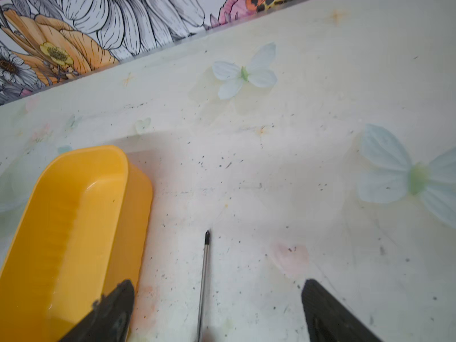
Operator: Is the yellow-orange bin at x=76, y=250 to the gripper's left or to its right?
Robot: left
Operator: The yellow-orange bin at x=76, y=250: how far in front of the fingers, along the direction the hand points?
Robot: 14.9 cm
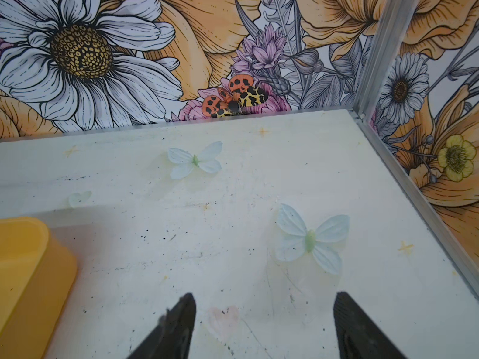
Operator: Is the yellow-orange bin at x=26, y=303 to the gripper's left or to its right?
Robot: left
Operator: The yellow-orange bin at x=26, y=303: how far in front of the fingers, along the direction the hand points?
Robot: 5.8 cm
